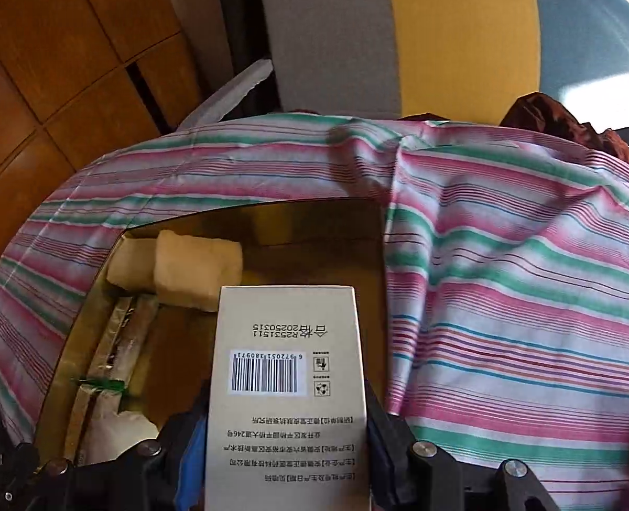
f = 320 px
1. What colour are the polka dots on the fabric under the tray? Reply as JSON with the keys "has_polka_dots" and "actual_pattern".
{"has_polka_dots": false, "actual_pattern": "stripes"}
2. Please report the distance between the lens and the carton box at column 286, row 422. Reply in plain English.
The range from the camera to the carton box at column 286, row 422 is 0.088 metres.
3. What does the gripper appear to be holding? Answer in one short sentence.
It appears to be holding a pale box with printed text on it.
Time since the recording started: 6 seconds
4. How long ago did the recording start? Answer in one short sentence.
The recording started 6 seconds ago.
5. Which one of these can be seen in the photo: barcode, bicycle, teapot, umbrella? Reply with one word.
Barcode
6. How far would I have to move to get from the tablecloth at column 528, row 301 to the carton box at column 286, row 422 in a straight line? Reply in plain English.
In the real scene, the tablecloth at column 528, row 301 and the carton box at column 286, row 422 are separated by 0.233 metres, point to point.
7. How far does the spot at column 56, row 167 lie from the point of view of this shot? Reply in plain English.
From where the picture was taken, the spot at column 56, row 167 is about 0.708 metres away.
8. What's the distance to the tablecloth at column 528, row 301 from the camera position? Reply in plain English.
The z-distance from the camera to the tablecloth at column 528, row 301 is 0.225 metres.
